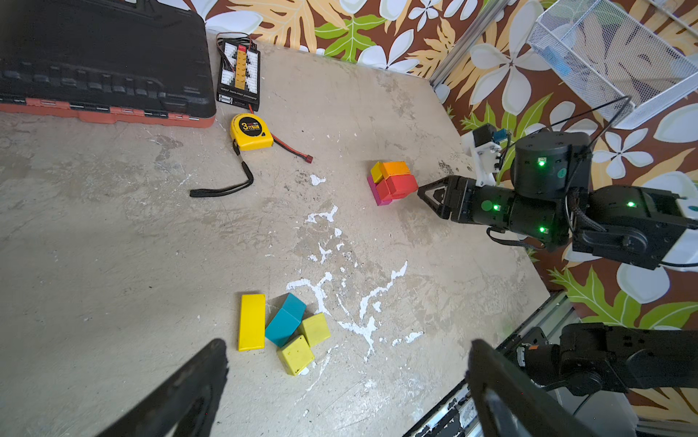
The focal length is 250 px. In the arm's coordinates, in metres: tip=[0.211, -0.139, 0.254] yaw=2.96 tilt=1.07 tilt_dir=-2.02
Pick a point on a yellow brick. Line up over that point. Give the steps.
Yellow brick: at (251, 340)
Spot straight below the gripper: (251, 368)
Error right in the picture ≈ -0.007 m
Error up in the picture ≈ 0.026 m
Picture right, in the arm's axes = (cos(yaw), sin(yaw)) = (cos(2.96), sin(2.96)) = (-0.984, 0.181)
Picture up, in the arm's axes = (-sin(yaw), cos(yaw)) = (-0.181, -0.984)
Move = error right · picture right + error up · picture up = -0.007 · (-0.984, 0.181) + 0.026 · (-0.181, -0.984) = (0.002, -0.027) m
New position = tip + move = (0.211, -0.139) + (0.002, -0.027) = (0.213, -0.166) m
Distance to move = √(0.002² + (-0.027)²) = 0.027 m
Lined up before moving (within 0.02 m)? 0.027 ≥ 0.02, so no
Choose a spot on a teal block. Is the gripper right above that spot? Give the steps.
Teal block: at (282, 326)
Spot straight below the gripper: (251, 368)
Error right in the picture ≈ 0.027 m
Error up in the picture ≈ 0.042 m
Picture right, in the arm's axes = (cos(yaw), sin(yaw)) = (cos(2.96), sin(2.96)) = (-0.984, 0.181)
Picture up, in the arm's axes = (-sin(yaw), cos(yaw)) = (-0.181, -0.984)
Move = error right · picture right + error up · picture up = 0.027 · (-0.984, 0.181) + 0.042 · (-0.181, -0.984) = (-0.034, -0.036) m
New position = tip + move = (0.211, -0.139) + (-0.034, -0.036) = (0.177, -0.175) m
Distance to move = √((-0.034)² + (-0.036)²) = 0.050 m
Lined up (within 0.02 m)? 0.050 ≥ 0.02, so no
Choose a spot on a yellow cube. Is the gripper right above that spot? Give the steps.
Yellow cube: at (296, 355)
Spot straight below the gripper: (251, 368)
Error right in the picture ≈ 0.045 m
Error up in the picture ≈ 0.012 m
Picture right, in the arm's axes = (cos(yaw), sin(yaw)) = (cos(2.96), sin(2.96)) = (-0.984, 0.181)
Picture up, in the arm's axes = (-sin(yaw), cos(yaw)) = (-0.181, -0.984)
Move = error right · picture right + error up · picture up = 0.045 · (-0.984, 0.181) + 0.012 · (-0.181, -0.984) = (-0.046, -0.004) m
New position = tip + move = (0.211, -0.139) + (-0.046, -0.004) = (0.165, -0.143) m
Distance to move = √((-0.046)² + (-0.004)²) = 0.046 m
Lined up (within 0.02 m)? 0.046 ≥ 0.02, so no
